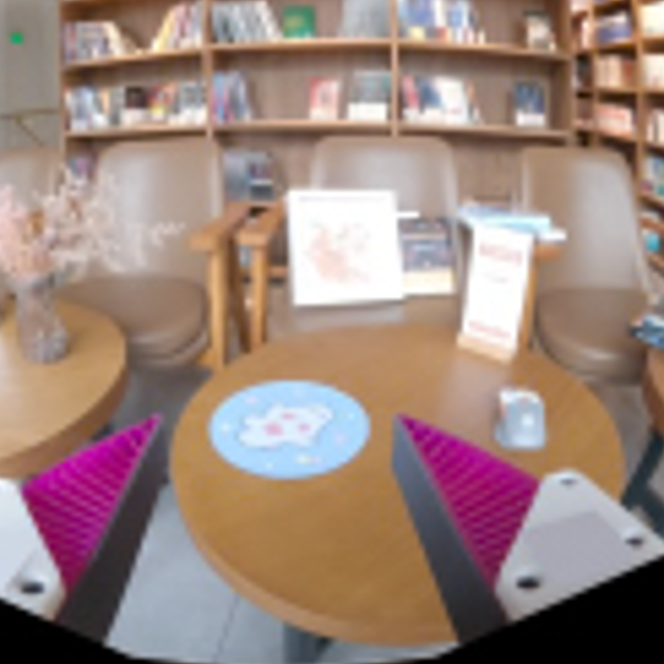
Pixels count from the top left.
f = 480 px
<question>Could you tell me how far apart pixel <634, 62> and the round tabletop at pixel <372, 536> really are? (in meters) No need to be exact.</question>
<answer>3.8 metres</answer>
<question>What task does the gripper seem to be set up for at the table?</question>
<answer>It seems to be about to move a computer mouse onto a round mat.</answer>
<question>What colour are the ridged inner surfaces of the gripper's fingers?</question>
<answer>The ridged inner surfaces are bright magenta.</answer>
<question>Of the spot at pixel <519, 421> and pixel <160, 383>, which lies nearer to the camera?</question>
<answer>the spot at pixel <519, 421></answer>
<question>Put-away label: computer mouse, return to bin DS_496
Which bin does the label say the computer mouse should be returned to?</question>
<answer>Bin DS_496</answer>
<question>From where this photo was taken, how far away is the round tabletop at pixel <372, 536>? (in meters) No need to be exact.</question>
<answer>0.5 metres</answer>
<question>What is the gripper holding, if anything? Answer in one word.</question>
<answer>Nothing</answer>
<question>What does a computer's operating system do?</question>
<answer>It manages the computer's hardware and lets other programs run on it.</answer>
